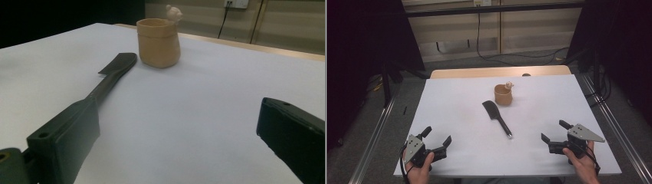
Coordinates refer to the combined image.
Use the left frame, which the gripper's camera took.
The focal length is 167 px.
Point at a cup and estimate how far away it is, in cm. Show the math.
Pixel: (158, 43)
Endpoints: (137, 35), (178, 37)
Apparent size = sqrt((178 - 137)^2 + (37 - 35)^2) = 41 px
Physical size: about 7.6 cm
Depth = focal length * physical size / apparent size = 167 * 7.6 / 41 = 31.0 cm
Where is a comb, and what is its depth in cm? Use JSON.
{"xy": [111, 75], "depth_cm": 28.0}
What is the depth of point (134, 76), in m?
0.303
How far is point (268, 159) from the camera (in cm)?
16.2
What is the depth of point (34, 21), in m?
0.738
